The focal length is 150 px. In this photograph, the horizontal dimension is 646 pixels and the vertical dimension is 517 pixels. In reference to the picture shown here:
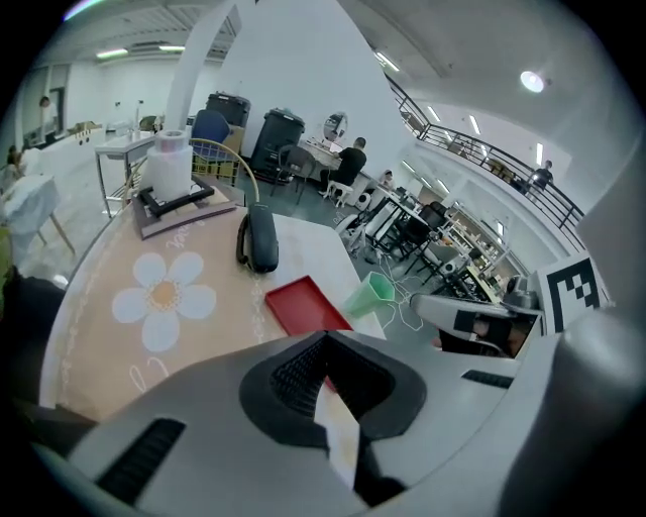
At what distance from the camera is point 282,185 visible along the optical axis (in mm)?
2276

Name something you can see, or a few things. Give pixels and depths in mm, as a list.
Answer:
- cup (368, 296): 265 mm
- tray (306, 304): 275 mm

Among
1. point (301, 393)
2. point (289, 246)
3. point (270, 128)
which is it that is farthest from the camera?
point (270, 128)

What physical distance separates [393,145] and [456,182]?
2.11 metres

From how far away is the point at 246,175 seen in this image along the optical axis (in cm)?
200.0

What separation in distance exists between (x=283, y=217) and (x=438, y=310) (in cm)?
43.3

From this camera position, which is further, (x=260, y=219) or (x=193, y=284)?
(x=260, y=219)

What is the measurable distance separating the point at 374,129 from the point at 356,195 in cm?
150.8

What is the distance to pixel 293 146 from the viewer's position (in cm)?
179.4

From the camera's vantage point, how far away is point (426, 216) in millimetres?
2232

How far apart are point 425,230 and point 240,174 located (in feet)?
9.77

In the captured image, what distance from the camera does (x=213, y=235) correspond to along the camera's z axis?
0.28 meters

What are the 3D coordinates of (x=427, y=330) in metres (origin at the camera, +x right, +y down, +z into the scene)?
(1.142, 0.819, 1.399)

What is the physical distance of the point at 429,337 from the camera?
133.2cm

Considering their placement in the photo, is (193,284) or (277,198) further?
(277,198)

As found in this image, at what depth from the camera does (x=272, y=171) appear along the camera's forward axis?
6.599ft

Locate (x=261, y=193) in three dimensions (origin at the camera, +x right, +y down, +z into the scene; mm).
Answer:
(-823, -842, 1844)

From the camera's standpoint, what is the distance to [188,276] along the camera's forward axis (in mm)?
204
